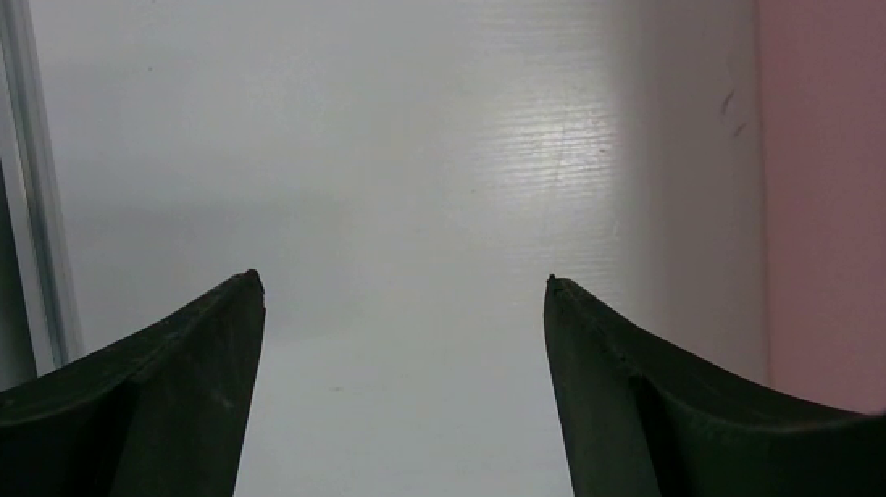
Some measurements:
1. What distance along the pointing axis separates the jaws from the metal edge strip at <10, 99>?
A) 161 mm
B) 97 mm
A
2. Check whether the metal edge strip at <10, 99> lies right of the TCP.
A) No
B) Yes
A
